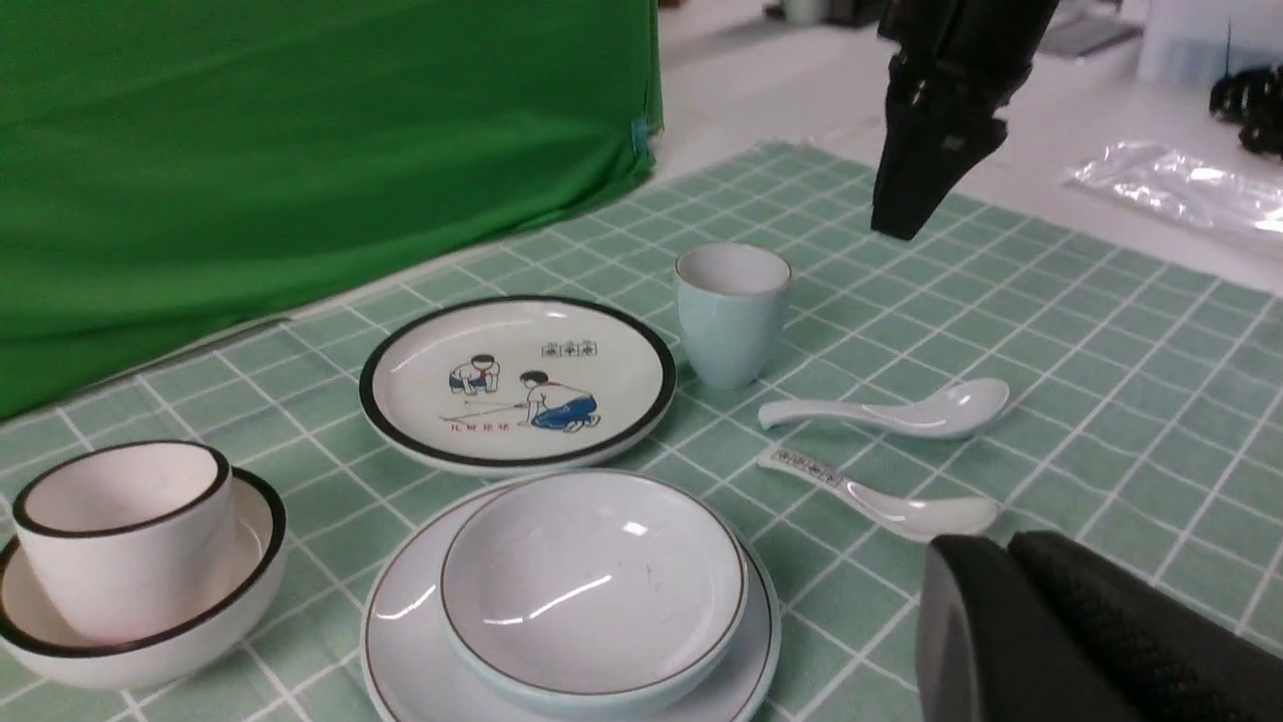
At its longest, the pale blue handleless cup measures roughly 9.5 centimetres.
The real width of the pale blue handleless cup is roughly 6.6 centimetres.
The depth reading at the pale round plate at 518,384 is 57.4 centimetres.
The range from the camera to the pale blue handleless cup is 58.7 centimetres.
